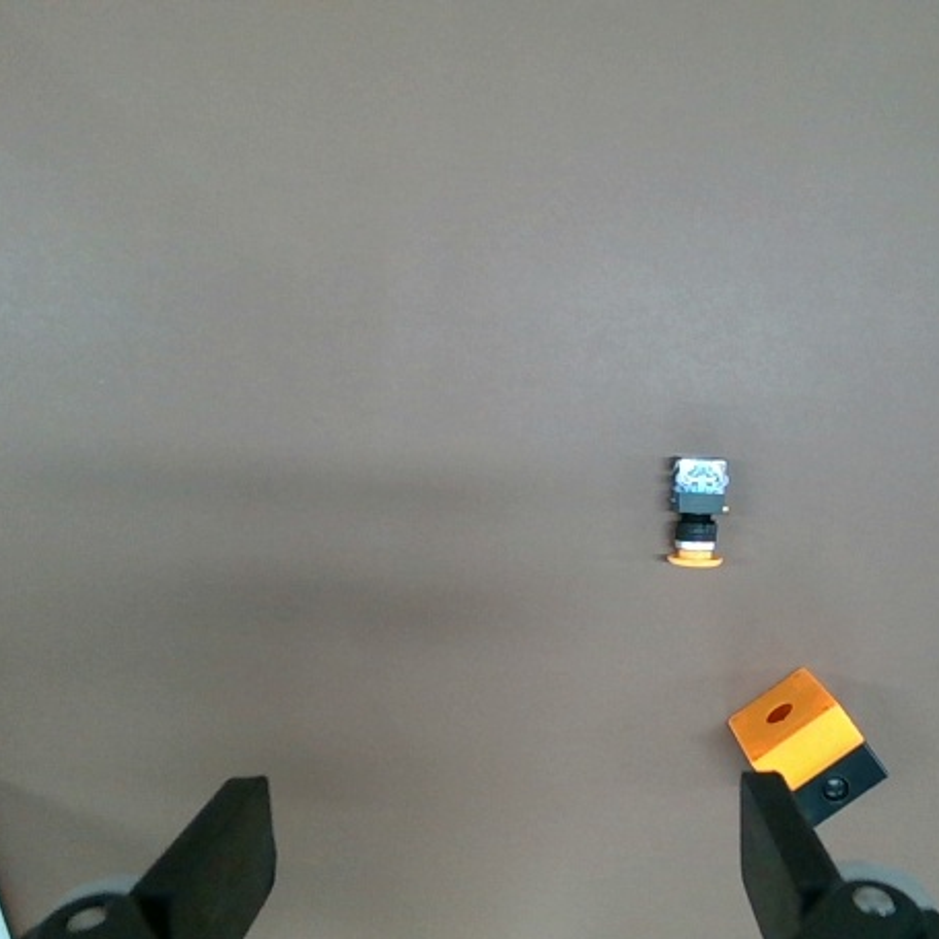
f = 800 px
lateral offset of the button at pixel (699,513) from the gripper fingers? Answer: 11.2 centimeters right
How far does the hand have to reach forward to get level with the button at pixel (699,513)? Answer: around 39.4 centimeters
